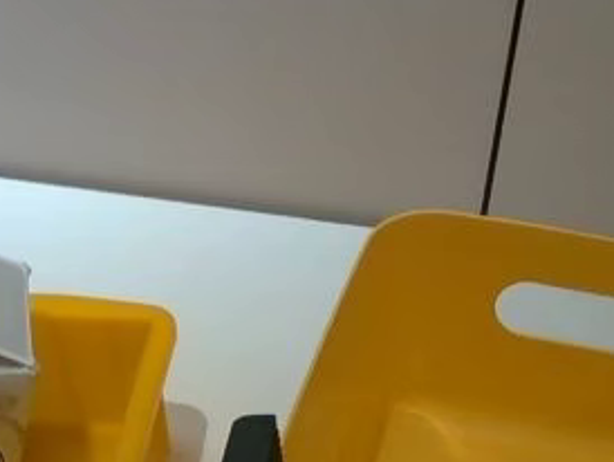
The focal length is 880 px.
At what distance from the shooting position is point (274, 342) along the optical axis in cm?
49.0

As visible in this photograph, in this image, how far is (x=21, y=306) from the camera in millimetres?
354

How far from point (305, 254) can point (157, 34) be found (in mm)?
152

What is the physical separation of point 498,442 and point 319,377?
0.508 ft

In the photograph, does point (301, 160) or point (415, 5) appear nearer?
point (415, 5)

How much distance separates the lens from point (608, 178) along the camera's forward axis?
530 mm

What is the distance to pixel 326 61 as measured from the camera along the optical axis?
0.523 m

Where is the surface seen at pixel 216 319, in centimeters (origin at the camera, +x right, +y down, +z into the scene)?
(-4.9, 5.0, 50.1)

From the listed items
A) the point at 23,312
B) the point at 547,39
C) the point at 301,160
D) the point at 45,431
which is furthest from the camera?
the point at 301,160

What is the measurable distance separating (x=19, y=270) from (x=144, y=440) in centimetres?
8.6

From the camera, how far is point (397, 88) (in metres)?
0.525

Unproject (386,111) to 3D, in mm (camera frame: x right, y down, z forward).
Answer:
(49, -72, 536)

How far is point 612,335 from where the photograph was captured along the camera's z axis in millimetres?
494

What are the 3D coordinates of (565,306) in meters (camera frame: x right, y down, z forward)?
(0.154, 0.045, 0.510)

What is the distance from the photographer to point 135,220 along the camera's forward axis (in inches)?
22.17

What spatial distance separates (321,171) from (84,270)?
15.6 cm

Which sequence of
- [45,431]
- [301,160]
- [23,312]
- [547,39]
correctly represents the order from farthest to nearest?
[301,160], [547,39], [45,431], [23,312]

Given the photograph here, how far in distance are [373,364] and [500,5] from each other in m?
0.214

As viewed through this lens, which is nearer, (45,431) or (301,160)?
(45,431)

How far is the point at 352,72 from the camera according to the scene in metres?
0.524

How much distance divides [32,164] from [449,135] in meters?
0.269

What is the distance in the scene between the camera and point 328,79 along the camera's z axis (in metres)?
0.529

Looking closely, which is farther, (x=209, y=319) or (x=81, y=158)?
(x=81, y=158)
